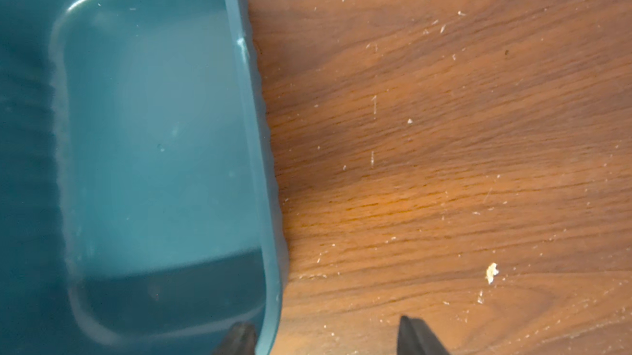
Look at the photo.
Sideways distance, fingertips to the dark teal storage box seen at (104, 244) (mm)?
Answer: 133 to the left
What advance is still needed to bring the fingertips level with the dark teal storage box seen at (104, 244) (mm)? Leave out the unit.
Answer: 96
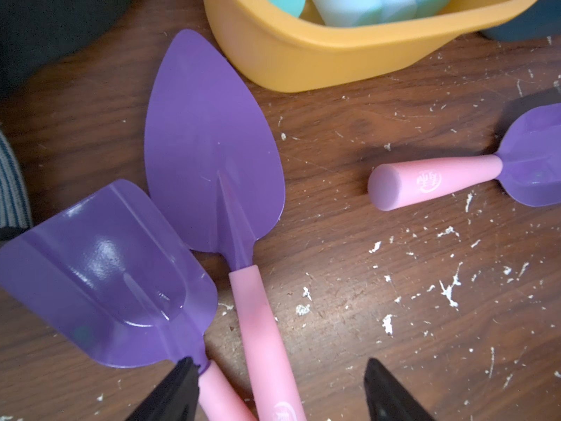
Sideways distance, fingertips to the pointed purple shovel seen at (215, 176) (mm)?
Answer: 34 to the left
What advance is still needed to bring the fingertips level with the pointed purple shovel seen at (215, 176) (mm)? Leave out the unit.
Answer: 65
